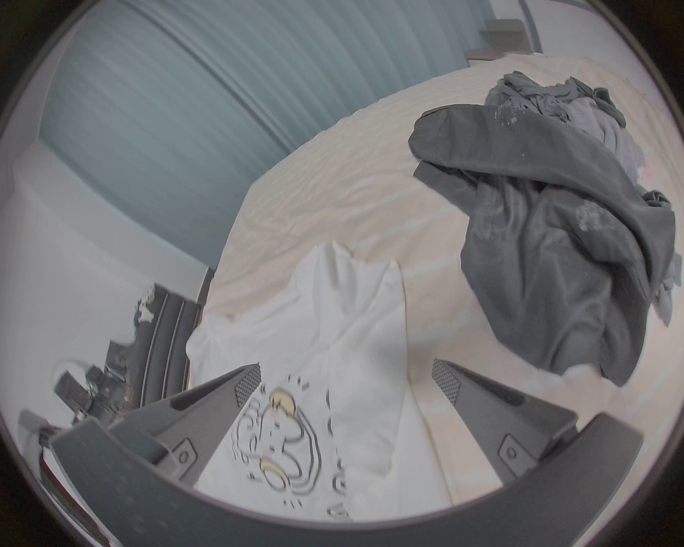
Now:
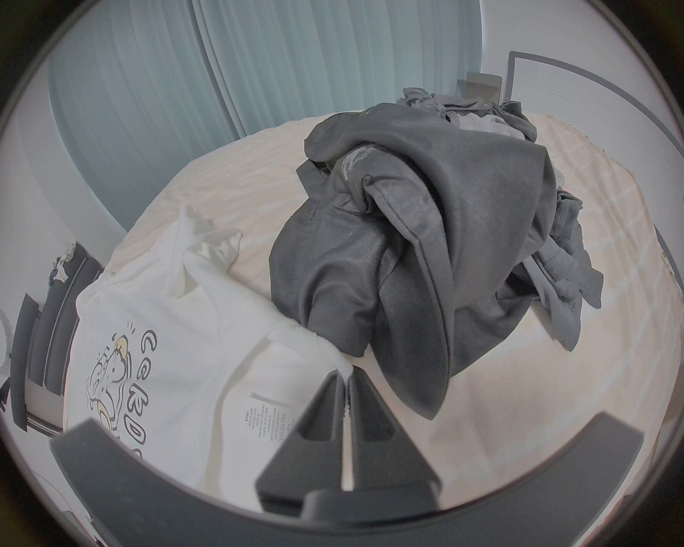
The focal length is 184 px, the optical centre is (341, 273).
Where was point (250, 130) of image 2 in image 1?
[297, 139]
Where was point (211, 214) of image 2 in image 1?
[338, 239]
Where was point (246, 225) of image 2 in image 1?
[401, 249]
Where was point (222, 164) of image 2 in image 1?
[300, 180]
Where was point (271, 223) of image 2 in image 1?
[435, 244]
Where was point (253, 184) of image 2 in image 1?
[369, 198]
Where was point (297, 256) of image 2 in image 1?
[506, 284]
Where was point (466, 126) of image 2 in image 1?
[579, 121]
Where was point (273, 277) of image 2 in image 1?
[483, 308]
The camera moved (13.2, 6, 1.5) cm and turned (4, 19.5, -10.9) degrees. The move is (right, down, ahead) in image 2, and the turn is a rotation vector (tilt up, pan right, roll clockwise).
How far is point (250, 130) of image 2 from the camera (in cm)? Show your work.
Match in image 1: (297, 139)
Lens distortion: too large to triangulate
Depth ≈ 92.0 cm
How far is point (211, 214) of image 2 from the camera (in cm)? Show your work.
Match in image 1: (338, 239)
Lens distortion: too large to triangulate
Depth ≈ 27.8 cm
